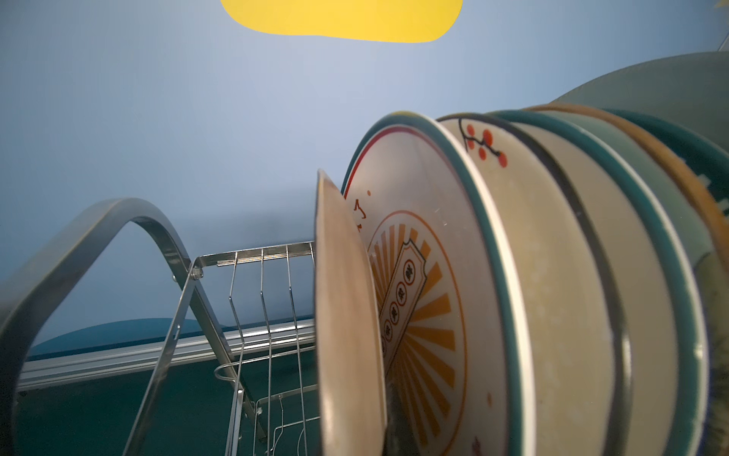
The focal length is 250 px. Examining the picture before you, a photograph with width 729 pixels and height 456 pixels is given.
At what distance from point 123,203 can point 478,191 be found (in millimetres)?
178

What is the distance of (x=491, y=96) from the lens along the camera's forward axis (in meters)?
0.344

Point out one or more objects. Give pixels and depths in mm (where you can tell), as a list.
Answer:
- cream plate (347, 336)
- sunburst plate (417, 307): 110 mm

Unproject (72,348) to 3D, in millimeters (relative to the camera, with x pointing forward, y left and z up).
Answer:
(425, 482, -159)

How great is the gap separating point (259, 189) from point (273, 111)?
0.318 ft

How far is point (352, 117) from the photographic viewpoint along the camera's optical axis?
0.321 meters

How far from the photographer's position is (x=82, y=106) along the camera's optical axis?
0.262 metres

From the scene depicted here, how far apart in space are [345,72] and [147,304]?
444mm

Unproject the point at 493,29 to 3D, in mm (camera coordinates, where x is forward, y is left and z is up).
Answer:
(299, -156, 238)

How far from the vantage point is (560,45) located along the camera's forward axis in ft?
1.069

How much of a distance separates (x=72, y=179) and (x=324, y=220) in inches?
15.36

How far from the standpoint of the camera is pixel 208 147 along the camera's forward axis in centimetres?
30.6

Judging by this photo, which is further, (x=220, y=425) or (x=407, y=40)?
(x=220, y=425)

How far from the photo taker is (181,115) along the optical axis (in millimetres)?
283

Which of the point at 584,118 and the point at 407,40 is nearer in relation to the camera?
the point at 584,118

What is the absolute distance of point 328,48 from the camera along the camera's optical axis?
0.908 feet

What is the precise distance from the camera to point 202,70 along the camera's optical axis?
10.42 inches

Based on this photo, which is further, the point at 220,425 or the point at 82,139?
the point at 220,425
